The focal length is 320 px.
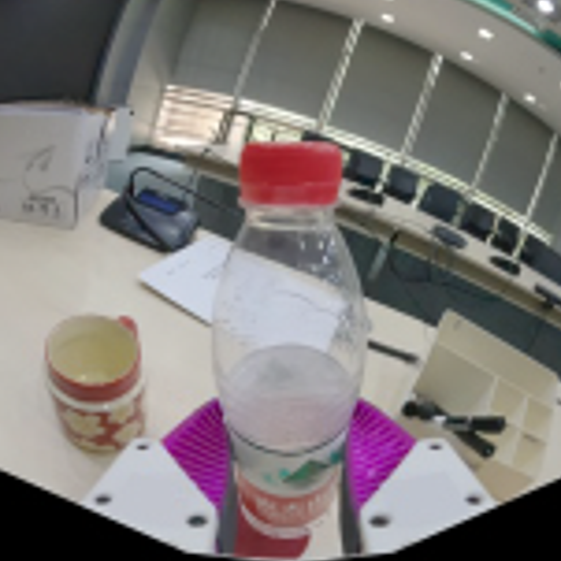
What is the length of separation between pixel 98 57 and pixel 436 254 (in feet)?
15.602

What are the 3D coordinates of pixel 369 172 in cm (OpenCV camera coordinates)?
(125.1, -151.6, 428.1)

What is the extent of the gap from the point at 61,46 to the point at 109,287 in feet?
15.245

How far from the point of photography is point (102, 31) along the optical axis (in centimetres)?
285.3

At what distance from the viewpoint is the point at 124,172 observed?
3.501 metres

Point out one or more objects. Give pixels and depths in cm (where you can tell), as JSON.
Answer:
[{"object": "pale mug", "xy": [102, 391], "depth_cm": 19.0}, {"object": "white cardboard box", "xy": [24, 165], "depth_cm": 41.7}, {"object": "clear plastic water bottle", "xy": [291, 358]}]

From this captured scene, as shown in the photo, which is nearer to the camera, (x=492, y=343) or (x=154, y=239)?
(x=492, y=343)

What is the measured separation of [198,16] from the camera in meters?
3.806

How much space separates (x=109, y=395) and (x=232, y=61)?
17.285ft

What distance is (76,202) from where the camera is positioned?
0.496 metres

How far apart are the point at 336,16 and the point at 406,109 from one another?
1.862 metres

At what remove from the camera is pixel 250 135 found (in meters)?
4.528

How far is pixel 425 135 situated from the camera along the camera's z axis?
4.305 meters

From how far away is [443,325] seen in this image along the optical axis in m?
0.402

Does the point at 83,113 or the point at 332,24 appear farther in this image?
the point at 332,24

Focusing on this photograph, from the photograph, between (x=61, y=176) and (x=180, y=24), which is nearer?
(x=61, y=176)

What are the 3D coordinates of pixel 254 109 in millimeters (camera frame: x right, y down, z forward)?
(-415, -2596, 4456)

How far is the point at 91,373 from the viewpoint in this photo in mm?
260
